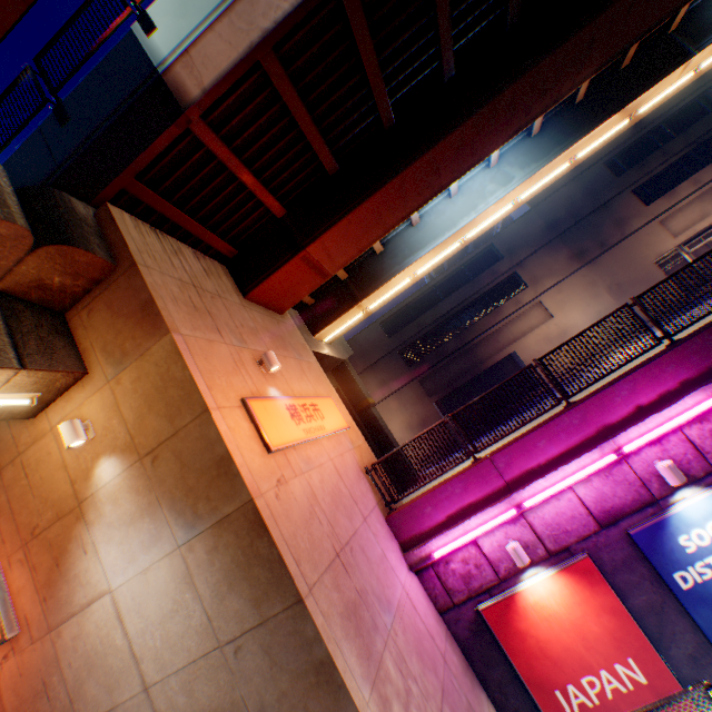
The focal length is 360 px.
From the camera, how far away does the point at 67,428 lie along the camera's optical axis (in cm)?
575

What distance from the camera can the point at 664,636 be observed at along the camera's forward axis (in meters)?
7.04

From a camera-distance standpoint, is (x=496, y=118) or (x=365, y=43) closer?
(x=365, y=43)

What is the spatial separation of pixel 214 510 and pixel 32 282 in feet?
15.8

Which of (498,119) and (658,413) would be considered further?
(498,119)

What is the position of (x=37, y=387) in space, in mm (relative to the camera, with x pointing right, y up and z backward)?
(-5253, -523, -5867)

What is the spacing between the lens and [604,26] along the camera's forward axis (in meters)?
8.20

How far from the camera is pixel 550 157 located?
13000 millimetres

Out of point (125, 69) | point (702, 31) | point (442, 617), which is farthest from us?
point (702, 31)

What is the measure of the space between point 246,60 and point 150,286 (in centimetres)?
426

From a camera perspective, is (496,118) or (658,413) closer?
(658,413)

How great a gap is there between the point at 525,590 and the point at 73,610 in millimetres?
8520

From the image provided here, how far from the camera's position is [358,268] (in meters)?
14.7

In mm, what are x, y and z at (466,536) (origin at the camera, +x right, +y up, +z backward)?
(2457, -4013, -7902)

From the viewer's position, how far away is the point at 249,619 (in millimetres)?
4992

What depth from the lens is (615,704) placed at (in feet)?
23.0

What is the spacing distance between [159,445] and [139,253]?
3510 millimetres

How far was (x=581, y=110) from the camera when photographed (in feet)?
42.2

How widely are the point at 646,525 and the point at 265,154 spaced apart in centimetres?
1137

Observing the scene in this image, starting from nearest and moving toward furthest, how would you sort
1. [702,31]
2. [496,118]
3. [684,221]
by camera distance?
[496,118] < [702,31] < [684,221]

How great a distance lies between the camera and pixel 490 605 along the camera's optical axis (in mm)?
7801

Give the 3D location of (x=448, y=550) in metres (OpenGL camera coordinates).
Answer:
(2.11, -4.41, -8.09)

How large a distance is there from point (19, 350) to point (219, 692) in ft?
19.1
